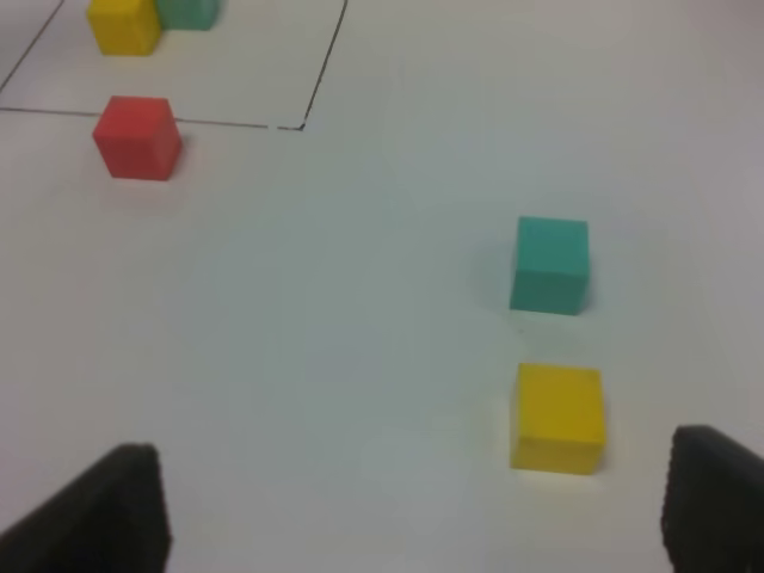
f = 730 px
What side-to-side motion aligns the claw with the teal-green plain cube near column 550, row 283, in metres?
Best guess: 0.099 metres to the right.
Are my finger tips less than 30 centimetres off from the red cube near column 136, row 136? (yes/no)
No
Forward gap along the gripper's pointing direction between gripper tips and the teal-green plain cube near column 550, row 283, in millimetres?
Around 275 millimetres to go.
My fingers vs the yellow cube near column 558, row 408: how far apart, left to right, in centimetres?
Best guess: 8.7 centimetres to the right.
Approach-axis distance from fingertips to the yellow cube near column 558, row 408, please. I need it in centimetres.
19.8 centimetres ahead.
